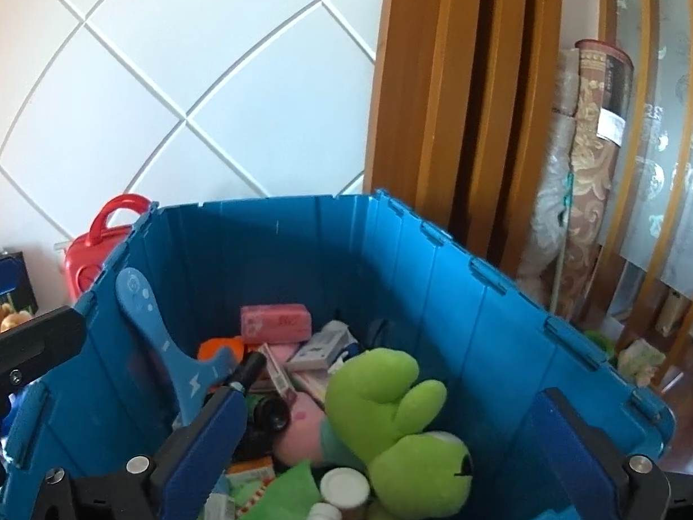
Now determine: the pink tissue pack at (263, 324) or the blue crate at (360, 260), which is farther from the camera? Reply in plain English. Farther: the blue crate
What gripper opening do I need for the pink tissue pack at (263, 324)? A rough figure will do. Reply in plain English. It's about 0.06 meters across.
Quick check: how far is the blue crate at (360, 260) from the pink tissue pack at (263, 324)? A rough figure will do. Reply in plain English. My estimate is 0.21 meters.
